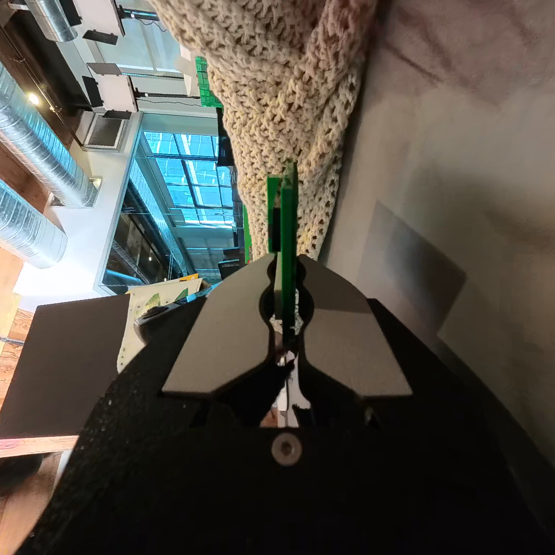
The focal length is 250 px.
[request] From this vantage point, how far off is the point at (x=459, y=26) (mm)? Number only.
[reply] 77
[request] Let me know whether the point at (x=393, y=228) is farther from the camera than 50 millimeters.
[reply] Yes.
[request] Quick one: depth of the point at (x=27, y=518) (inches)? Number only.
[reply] 112.7
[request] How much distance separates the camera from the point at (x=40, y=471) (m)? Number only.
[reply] 3.036
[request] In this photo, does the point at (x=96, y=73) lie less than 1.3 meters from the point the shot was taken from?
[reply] No.
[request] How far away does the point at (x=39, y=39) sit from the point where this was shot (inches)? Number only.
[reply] 120.2
